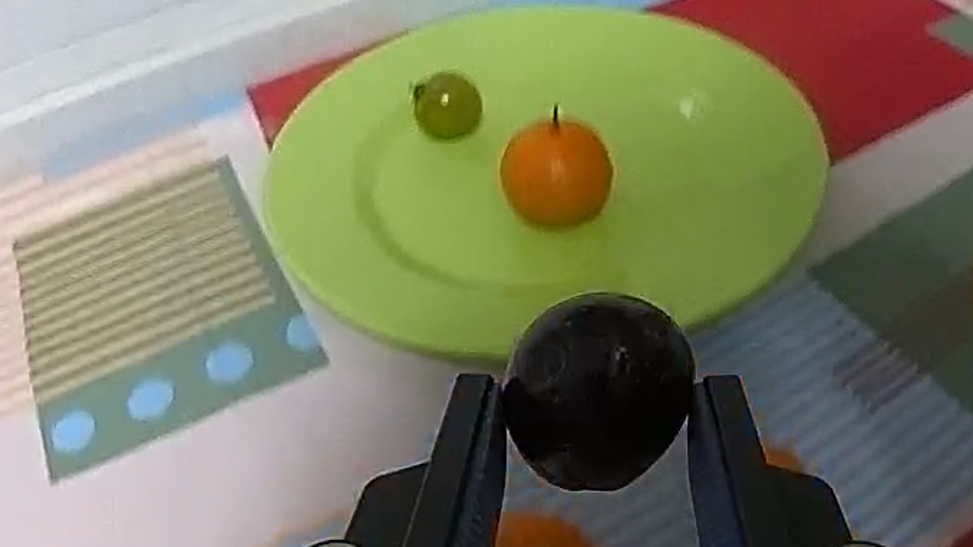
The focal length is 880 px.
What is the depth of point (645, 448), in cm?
11.5
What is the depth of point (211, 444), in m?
0.25
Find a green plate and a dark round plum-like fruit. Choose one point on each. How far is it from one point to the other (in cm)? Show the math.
Green plate: at (386, 221), depth ≈ 32.2 cm
Dark round plum-like fruit: at (602, 371), depth ≈ 11.2 cm
Offset across the image ≈ 7.9 cm
Depth offset = 32.2 − 11.2 = 21.0 cm
Distance = √(offset across the image² + depth offset²) = √(7.9² + 21.0²) = 22.4 cm
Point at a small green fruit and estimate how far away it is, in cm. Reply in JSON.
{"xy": [449, 105], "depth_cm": 35.2}
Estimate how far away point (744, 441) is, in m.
0.10
